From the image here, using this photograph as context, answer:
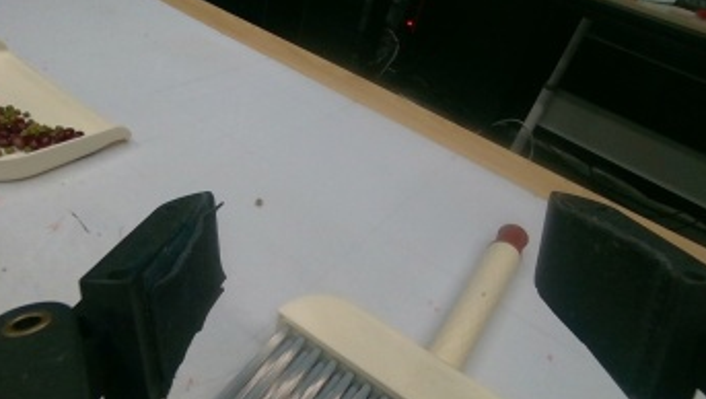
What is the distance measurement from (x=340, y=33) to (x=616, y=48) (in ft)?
3.000

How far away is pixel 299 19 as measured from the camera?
62.11 inches

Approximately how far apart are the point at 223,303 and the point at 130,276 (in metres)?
0.190

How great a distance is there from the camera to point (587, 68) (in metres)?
1.471

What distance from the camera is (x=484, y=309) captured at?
0.831ft

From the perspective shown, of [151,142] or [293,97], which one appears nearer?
[151,142]

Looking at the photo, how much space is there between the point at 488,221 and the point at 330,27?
56.85 inches

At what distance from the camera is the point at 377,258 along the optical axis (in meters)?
0.298

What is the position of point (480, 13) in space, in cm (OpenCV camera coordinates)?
(48.2, -70.5, 170.7)

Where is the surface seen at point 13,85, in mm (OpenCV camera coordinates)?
(-278, -94, 358)

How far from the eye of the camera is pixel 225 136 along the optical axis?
36.7cm

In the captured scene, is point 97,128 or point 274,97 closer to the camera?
point 97,128

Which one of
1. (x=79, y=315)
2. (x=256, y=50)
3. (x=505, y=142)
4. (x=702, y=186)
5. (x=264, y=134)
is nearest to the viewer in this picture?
(x=79, y=315)

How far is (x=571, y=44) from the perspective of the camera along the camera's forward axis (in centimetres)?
141.9

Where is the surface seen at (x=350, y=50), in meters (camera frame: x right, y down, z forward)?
(-0.009, -0.577, 1.736)

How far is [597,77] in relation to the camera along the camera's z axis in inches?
57.95

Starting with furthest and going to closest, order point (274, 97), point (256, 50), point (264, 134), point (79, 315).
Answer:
1. point (256, 50)
2. point (274, 97)
3. point (264, 134)
4. point (79, 315)

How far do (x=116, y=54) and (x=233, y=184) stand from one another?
0.224 meters

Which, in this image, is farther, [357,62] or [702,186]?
[357,62]

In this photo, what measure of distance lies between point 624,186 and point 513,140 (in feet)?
1.649

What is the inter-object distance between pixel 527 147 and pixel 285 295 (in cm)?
152.6

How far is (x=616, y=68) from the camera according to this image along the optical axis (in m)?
1.438

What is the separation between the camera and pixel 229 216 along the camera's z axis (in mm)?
296
